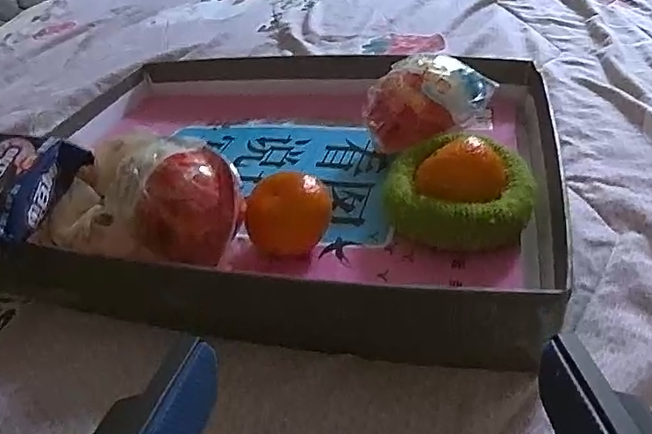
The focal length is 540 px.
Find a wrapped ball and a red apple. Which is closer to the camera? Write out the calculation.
Wrapped ball: pixel (427, 102), depth ≈ 27.5 cm
Red apple: pixel (189, 202), depth ≈ 19.6 cm
Compare the depths: 19.6 < 27.5
Closer to the camera: red apple
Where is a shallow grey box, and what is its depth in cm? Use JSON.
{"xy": [298, 303], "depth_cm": 18.1}
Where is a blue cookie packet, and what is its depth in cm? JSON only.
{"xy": [13, 180], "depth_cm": 19.4}
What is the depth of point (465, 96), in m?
0.28
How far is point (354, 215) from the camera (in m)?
0.26
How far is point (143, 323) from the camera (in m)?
0.20
